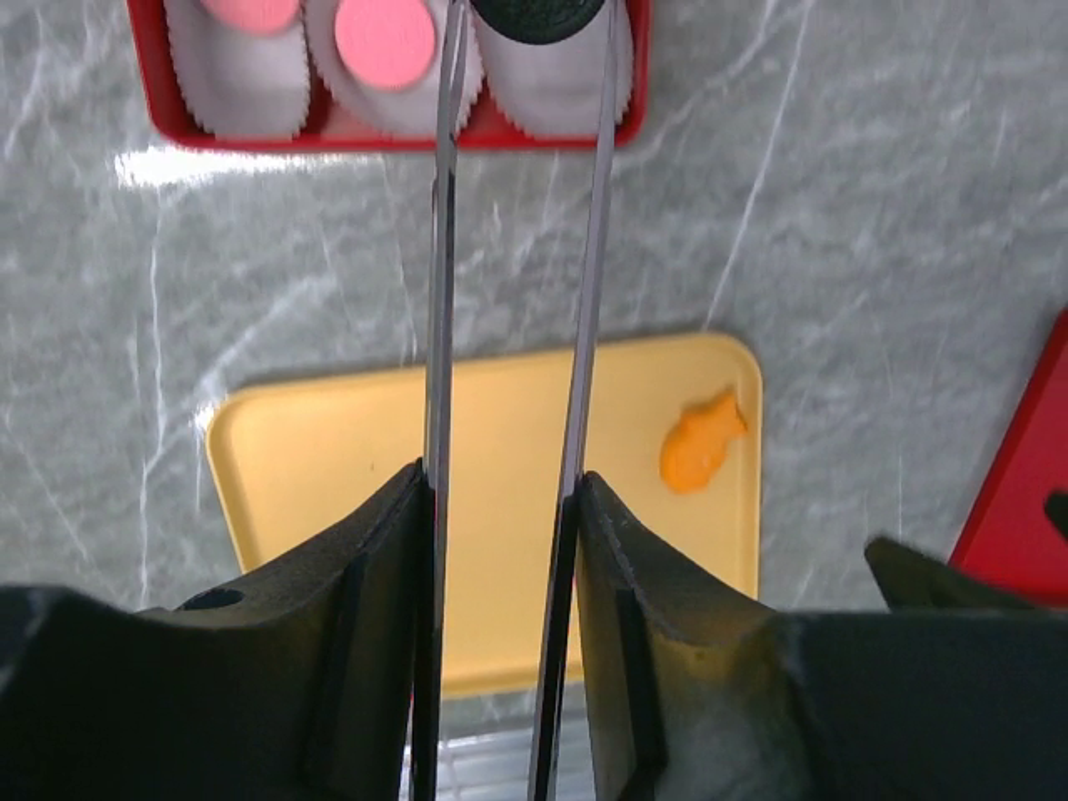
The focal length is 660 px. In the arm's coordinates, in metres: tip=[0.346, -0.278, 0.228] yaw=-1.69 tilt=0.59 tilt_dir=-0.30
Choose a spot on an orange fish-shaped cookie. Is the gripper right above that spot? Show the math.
Orange fish-shaped cookie: pixel (695, 446)
Spot straight below the gripper: (476, 320)
Gap right in the picture ≈ 0.120 m
Gap up in the picture ≈ -0.069 m
Picture right, in the arm's axes = (cos(yaw), sin(yaw)) = (cos(-1.69), sin(-1.69)) = (-0.119, -0.993)
Picture up, in the arm's axes = (-sin(yaw), cos(yaw)) = (0.993, -0.119)
Move = gap right × picture right + gap up × picture up = 0.120 × (-0.119, -0.993) + (-0.069) × (0.993, -0.119) = (-0.083, -0.111) m
Target = tip + move = (0.346, -0.278) + (-0.083, -0.111) = (0.263, -0.389) m
Length of the move = √((-0.083)² + (-0.111)²) = 0.139 m
Lined up (within 0.02 m)? 0.139 ≥ 0.02, so no
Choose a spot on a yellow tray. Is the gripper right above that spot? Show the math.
Yellow tray: pixel (302, 451)
Spot straight below the gripper: (476, 320)
Gap right in the picture ≈ -0.099 m
Gap up in the picture ≈ -0.073 m
Picture right, in the arm's axes = (cos(yaw), sin(yaw)) = (cos(-1.69), sin(-1.69)) = (-0.119, -0.993)
Picture up, in the arm's axes = (-sin(yaw), cos(yaw)) = (0.993, -0.119)
Move = gap right × picture right + gap up × picture up = -0.099 × (-0.119, -0.993) + (-0.073) × (0.993, -0.119) = (-0.061, 0.107) m
Target = tip + move = (0.346, -0.278) + (-0.061, 0.107) = (0.285, -0.171) m
Length of the move = √((-0.061)² + 0.107²) = 0.123 m
Lined up (within 0.02 m)? 0.123 ≥ 0.02, so no
